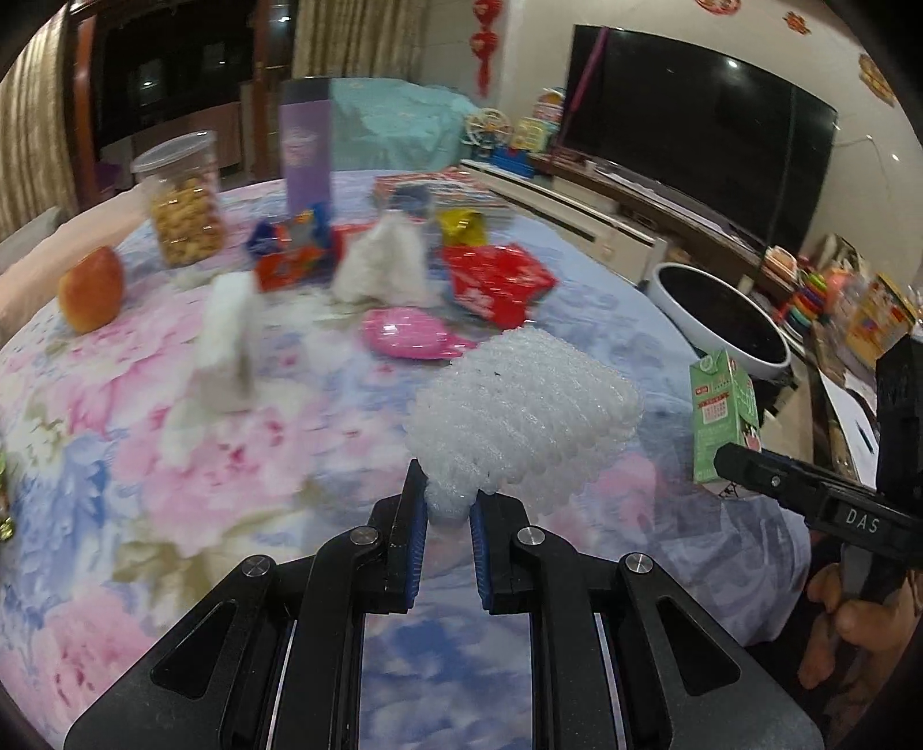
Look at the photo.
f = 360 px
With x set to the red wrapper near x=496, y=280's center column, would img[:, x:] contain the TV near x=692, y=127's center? Yes.
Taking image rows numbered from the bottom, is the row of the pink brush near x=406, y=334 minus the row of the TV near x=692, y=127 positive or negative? Negative.
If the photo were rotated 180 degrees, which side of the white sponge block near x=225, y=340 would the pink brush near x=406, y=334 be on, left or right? Left.
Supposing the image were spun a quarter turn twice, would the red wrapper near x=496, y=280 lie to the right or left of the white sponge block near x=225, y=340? Left.
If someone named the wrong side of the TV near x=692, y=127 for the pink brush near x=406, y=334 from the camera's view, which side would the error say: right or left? Right.
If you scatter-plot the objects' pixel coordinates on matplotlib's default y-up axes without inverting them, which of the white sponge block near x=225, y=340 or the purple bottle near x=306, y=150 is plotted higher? The white sponge block.
